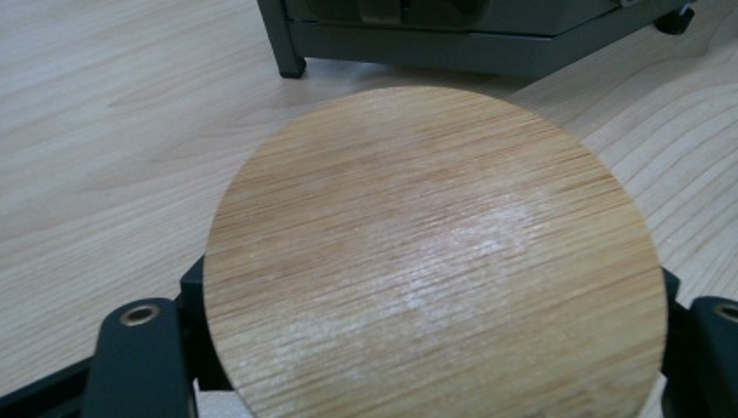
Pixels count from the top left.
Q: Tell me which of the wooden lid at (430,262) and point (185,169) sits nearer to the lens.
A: the wooden lid at (430,262)
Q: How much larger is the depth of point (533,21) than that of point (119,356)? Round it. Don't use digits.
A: nine centimetres
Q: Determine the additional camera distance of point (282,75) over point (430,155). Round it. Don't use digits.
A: thirteen centimetres
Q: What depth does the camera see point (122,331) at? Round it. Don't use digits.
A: six centimetres
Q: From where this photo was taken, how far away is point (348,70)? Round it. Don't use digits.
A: twenty centimetres
